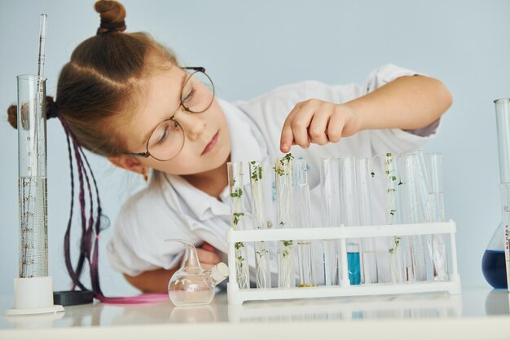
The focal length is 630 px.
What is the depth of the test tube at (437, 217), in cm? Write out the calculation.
Opposite edges: (433, 153), (441, 280)
Real size: about 18.5 cm
Apparent size = sqrt((441 - 433)^2 + (280 - 153)^2) = 127 px
Depth = focal length * real size / apparent size = 630 * 18.5 / 127 = 91.8 cm
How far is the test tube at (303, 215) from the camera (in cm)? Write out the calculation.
Opposite edges: (299, 159), (307, 286)
Real size: about 18.9 cm
Apparent size = sqrt((307 - 299)^2 + (286 - 159)^2) = 127 px
Depth = focal length * real size / apparent size = 630 * 18.9 / 127 = 93.8 cm
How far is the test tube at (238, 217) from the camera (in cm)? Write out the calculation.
Opposite edges: (234, 162), (245, 289)
Real size: about 18.8 cm
Apparent size = sqrt((245 - 234)^2 + (289 - 162)^2) = 127 px
Depth = focal length * real size / apparent size = 630 * 18.8 / 127 = 93.3 cm
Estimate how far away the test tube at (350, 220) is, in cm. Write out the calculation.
Opposite edges: (346, 157), (354, 285)
Real size: about 18.6 cm
Apparent size = sqrt((354 - 346)^2 + (285 - 157)^2) = 128 px
Depth = focal length * real size / apparent size = 630 * 18.6 / 128 = 91.5 cm
